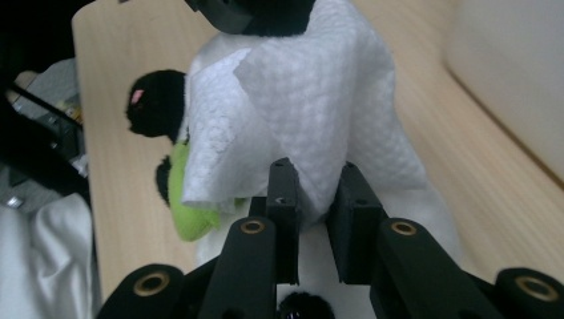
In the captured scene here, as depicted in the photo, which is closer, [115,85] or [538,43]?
[538,43]

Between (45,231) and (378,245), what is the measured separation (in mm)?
399

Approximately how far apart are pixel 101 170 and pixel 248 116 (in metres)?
0.25

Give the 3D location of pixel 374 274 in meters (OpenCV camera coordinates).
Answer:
(0.023, 0.029, 0.073)

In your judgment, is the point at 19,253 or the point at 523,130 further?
the point at 19,253

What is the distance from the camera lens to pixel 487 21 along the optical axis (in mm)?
188

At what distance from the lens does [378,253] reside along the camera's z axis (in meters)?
0.07

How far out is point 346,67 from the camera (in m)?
0.08

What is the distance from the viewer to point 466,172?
0.709ft

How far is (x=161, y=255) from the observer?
0.771 ft

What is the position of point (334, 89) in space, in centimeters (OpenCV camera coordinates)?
(1.5, -2.0, 8.1)

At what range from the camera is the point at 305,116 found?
0.274ft

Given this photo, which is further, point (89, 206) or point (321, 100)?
point (89, 206)

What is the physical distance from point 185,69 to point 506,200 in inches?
12.56

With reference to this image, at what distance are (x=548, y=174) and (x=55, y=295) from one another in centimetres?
43.6

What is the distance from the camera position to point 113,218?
0.844ft

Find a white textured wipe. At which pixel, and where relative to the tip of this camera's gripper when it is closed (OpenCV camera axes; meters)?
[313,100], offset (0.000, -0.023, -0.031)

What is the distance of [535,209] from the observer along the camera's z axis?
7.73 inches
